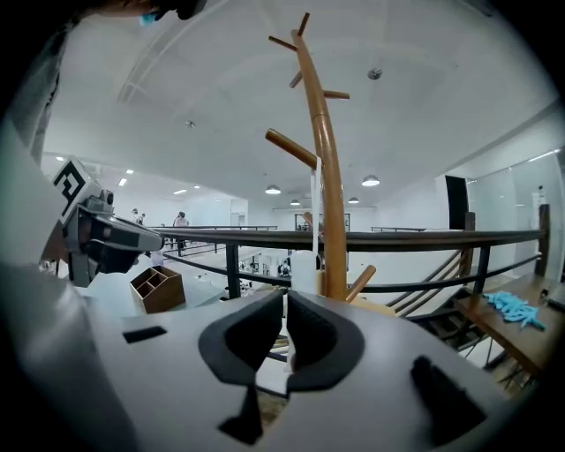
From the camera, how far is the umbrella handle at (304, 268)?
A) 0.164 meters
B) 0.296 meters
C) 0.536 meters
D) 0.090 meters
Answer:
A
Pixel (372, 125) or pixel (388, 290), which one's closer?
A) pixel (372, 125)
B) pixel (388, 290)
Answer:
B
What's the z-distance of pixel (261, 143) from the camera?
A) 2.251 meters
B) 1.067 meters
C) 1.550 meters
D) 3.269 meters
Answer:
D
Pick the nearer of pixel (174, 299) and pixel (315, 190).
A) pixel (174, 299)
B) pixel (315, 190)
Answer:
B
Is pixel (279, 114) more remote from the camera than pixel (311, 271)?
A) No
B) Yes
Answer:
B
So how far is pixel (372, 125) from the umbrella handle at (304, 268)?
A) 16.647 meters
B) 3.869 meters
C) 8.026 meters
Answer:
B
